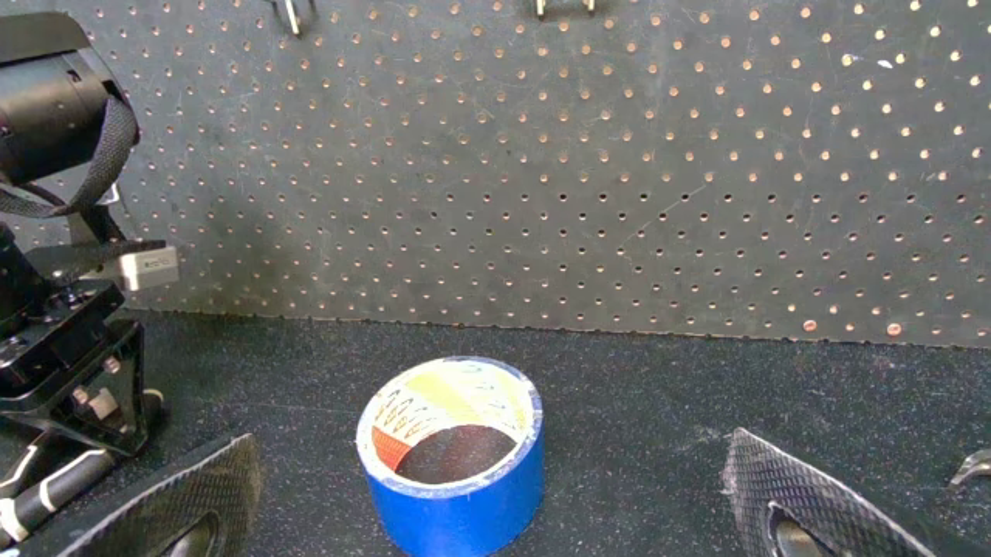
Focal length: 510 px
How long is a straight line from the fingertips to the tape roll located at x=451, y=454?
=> Approximately 20.3 centimeters.
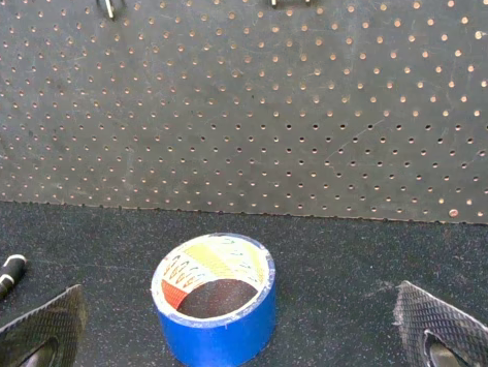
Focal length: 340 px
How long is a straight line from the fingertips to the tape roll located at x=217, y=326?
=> Approximately 12.8 centimeters.
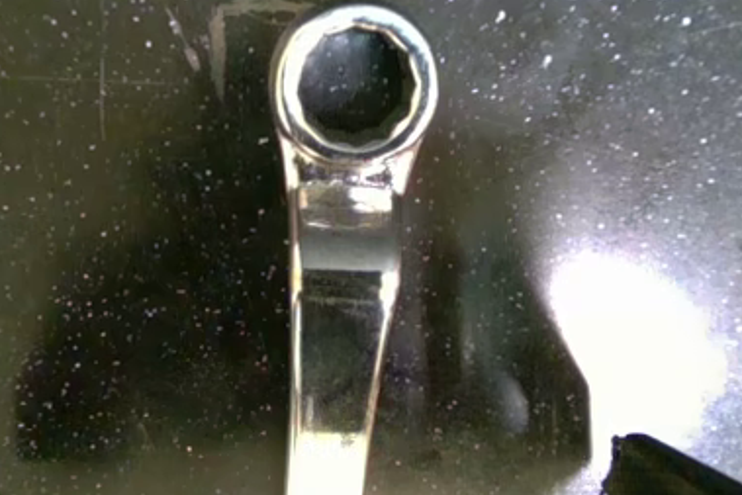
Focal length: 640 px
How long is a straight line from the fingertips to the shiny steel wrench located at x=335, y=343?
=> Approximately 2.4 centimeters.
